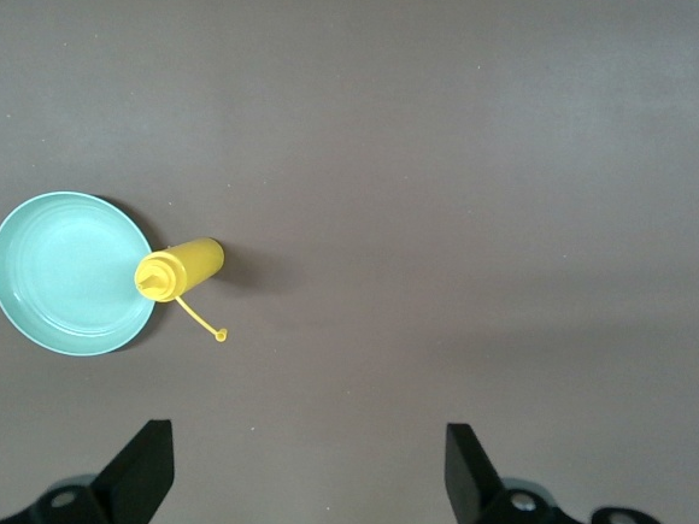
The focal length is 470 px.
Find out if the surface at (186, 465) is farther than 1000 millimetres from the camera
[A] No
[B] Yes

A

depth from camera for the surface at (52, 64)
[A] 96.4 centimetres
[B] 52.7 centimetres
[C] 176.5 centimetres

B

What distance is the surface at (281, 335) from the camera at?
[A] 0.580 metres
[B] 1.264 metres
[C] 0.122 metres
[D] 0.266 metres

A

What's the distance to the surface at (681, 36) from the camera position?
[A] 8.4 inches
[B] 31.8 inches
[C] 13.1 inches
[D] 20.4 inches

D

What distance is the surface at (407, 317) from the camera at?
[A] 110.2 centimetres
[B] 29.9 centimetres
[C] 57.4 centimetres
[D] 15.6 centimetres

C

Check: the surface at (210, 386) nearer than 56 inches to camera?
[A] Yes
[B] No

A

